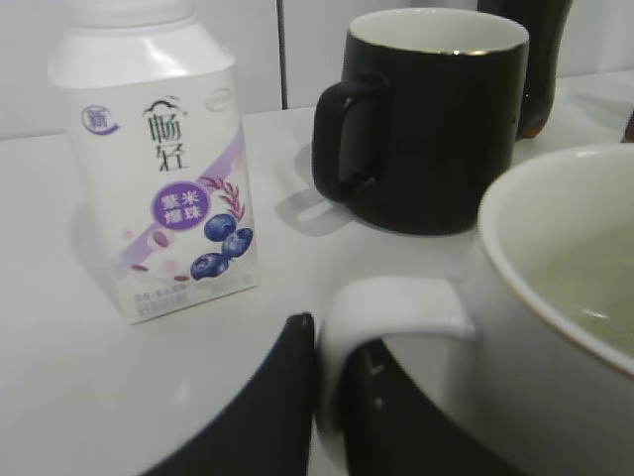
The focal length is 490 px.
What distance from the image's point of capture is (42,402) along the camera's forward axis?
159 mm

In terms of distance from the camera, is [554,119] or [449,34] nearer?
[449,34]

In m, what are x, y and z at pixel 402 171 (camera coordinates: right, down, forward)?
(0.038, -0.022, 0.218)

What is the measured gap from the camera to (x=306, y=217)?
0.808 feet

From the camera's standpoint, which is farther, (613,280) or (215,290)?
(215,290)

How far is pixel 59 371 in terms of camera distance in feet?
0.554

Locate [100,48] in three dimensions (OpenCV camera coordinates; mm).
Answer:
(-63, -50, 142)

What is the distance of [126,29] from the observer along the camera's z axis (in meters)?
0.143

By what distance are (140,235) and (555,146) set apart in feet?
0.869

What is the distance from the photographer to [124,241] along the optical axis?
6.56 inches

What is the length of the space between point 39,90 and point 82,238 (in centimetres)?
14.3

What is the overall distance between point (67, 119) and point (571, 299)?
152 millimetres

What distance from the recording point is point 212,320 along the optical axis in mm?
188

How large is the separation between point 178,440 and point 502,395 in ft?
0.332

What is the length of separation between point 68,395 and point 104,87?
9.9cm

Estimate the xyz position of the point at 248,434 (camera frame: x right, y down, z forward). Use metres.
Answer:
(-0.010, 0.031, 0.070)

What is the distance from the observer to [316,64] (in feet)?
1.191

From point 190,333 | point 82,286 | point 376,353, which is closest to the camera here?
point 376,353

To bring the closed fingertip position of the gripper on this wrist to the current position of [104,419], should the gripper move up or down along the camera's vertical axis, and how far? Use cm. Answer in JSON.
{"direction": "down", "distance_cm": 3.0}

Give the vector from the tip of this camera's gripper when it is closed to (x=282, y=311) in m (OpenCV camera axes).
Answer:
(-0.016, 0.004, 0.071)

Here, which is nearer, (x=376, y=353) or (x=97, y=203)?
(x=376, y=353)

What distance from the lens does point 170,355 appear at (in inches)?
6.85

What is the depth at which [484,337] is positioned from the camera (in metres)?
0.090

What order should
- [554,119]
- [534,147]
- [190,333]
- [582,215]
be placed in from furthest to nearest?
1. [554,119]
2. [534,147]
3. [190,333]
4. [582,215]

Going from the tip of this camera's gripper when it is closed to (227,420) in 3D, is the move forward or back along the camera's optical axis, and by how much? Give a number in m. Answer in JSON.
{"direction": "back", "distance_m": 0.046}

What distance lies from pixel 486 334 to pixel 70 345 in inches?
5.96

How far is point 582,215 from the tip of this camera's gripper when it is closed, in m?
0.071
